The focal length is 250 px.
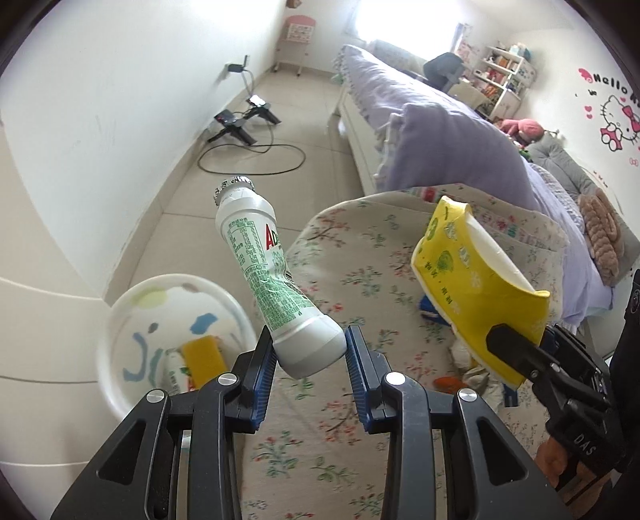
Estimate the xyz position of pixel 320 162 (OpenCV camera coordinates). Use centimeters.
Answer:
(3.7, -48.8, 104.3)

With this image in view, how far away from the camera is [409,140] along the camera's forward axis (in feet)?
0.914

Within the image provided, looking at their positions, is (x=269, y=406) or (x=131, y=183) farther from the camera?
(x=131, y=183)

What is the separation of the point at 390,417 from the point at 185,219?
31.11 inches

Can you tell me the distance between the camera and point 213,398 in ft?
0.216

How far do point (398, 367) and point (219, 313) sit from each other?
0.222 meters

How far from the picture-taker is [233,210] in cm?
13.8

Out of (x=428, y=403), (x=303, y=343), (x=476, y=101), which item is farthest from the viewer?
(x=476, y=101)

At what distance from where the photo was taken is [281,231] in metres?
0.760

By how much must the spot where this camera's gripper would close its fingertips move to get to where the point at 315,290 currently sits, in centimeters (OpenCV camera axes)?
(0.3, -1.2, 14.5)

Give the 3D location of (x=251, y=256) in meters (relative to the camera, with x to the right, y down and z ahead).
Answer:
(-0.032, -0.007, 0.124)

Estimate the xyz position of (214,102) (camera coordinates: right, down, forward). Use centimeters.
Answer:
(-45.6, -77.4, 87.8)

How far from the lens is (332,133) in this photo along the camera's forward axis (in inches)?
50.16

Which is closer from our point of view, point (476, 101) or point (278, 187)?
point (278, 187)

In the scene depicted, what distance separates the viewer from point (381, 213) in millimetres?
324

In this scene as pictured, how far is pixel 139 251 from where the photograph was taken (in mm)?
565

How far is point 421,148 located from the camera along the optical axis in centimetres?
27.7

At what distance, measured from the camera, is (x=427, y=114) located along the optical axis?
0.850 ft

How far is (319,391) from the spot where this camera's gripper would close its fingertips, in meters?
0.118

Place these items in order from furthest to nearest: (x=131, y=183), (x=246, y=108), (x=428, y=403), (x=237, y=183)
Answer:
(x=246, y=108) → (x=131, y=183) → (x=237, y=183) → (x=428, y=403)

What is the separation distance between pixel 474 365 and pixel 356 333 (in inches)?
9.34

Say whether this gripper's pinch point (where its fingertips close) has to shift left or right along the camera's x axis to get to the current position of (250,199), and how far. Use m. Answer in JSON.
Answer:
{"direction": "left", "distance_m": 0.038}

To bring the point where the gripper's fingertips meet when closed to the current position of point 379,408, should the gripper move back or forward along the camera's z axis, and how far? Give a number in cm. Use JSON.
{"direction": "back", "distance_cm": 6.3}

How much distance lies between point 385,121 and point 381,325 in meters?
0.501

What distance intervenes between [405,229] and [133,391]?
429 millimetres

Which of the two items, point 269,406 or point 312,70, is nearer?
point 269,406
